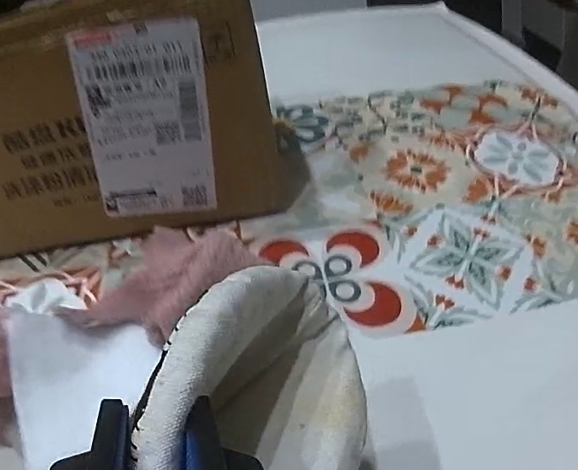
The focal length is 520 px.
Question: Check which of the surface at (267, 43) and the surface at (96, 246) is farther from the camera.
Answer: the surface at (267, 43)

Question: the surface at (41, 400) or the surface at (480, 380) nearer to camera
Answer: the surface at (41, 400)

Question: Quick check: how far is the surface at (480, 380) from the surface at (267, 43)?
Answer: 51.8 cm

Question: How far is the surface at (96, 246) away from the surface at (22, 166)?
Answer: 7.9 cm

